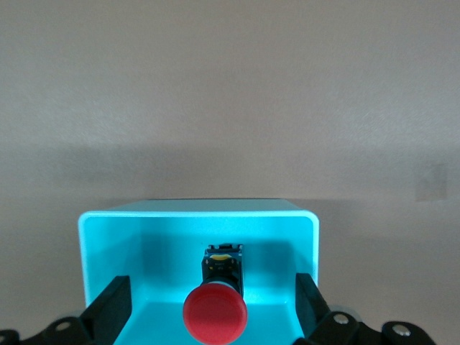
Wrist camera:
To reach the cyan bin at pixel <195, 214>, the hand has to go left.
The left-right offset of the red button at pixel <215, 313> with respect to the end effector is 0.1cm right.
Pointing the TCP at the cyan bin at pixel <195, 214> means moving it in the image up.
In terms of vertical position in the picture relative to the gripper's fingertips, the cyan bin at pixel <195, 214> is further up.
